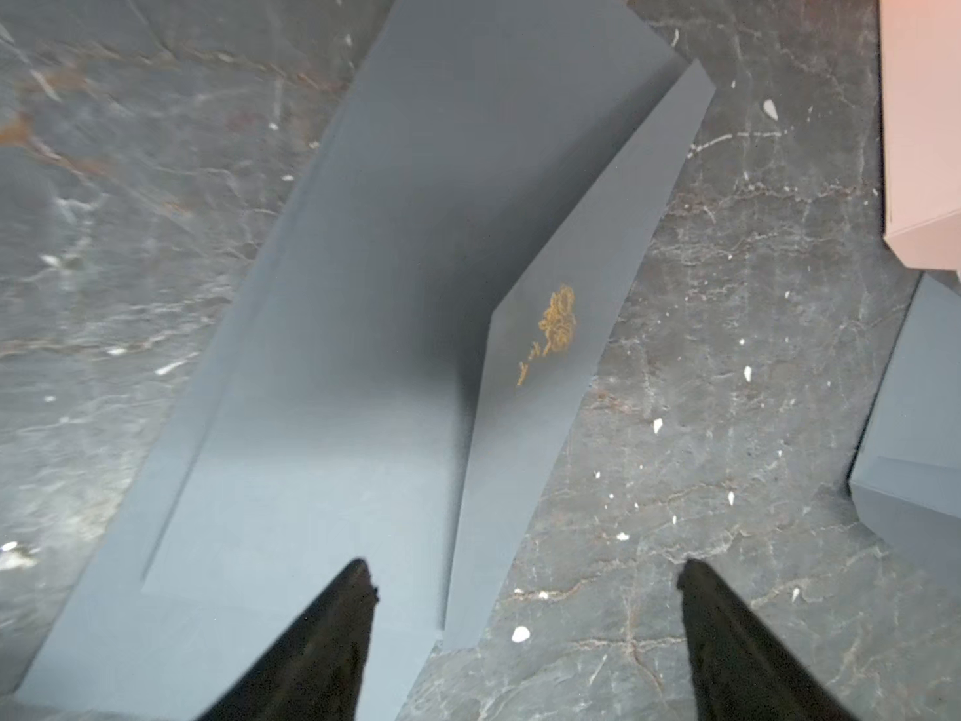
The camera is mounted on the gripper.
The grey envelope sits 0.088 m from the gripper's fingertips.
